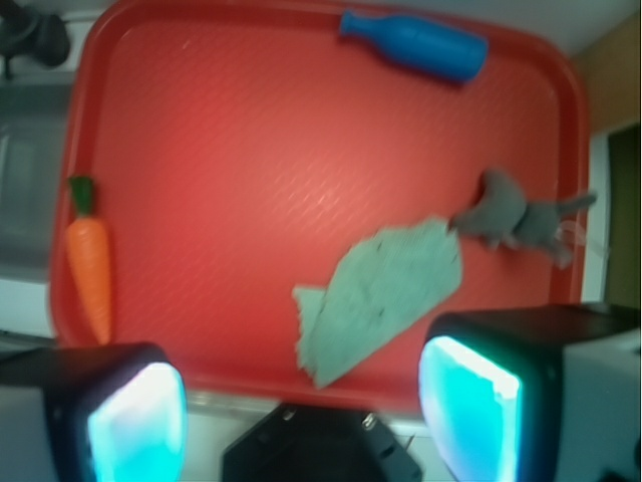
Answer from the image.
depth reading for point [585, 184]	24.4 centimeters
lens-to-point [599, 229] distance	26.7 centimeters
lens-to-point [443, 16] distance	24.7 centimeters
